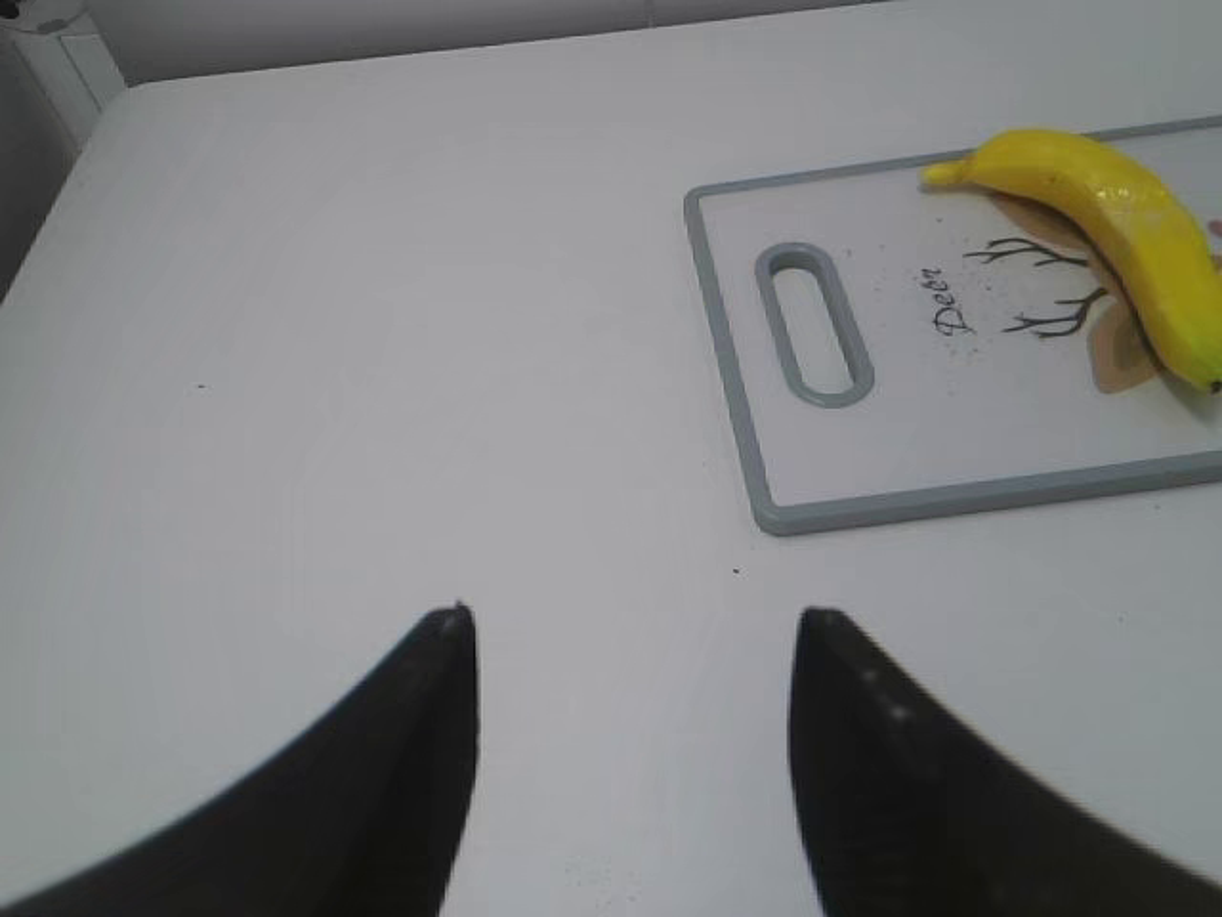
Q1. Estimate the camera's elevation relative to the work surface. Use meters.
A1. About 0.337 m

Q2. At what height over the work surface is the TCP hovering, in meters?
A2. About 0.223 m

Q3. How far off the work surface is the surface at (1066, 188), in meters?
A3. About 0.028 m

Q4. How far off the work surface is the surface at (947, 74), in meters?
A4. About 0.000 m

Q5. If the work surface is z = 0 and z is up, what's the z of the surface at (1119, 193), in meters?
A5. About 0.038 m

